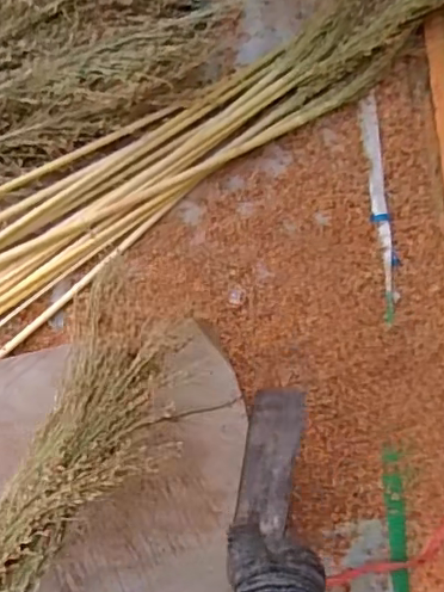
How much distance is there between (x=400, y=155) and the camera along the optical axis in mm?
902

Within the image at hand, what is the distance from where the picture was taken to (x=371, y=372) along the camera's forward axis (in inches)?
31.36

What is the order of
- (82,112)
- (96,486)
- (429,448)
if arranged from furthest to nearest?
(429,448), (82,112), (96,486)

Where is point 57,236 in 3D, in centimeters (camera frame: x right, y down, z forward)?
(-18.2, -6.4, 73.7)

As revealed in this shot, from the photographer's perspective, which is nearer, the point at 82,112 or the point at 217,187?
the point at 82,112

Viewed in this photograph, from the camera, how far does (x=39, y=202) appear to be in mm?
731

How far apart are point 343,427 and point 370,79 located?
16.42 inches

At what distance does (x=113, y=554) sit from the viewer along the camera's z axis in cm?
63.5

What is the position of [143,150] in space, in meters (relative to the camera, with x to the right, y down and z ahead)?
(-0.090, -0.159, 0.776)

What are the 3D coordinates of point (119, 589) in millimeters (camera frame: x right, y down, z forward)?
(-100, 292, 626)

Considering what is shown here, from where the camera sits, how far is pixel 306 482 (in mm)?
739

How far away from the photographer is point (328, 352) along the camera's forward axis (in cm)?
78.7

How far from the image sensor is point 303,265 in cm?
82.0

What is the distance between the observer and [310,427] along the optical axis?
757 millimetres

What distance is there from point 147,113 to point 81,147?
0.089 meters

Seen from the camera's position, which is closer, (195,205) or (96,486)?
(96,486)

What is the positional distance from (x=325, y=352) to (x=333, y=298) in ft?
0.219

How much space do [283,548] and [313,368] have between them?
264mm

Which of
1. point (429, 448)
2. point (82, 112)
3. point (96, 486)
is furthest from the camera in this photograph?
point (429, 448)

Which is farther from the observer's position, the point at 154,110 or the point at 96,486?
the point at 154,110

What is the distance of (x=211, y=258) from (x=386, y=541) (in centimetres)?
38.1

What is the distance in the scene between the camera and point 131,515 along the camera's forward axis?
0.653 m

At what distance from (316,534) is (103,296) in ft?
1.166
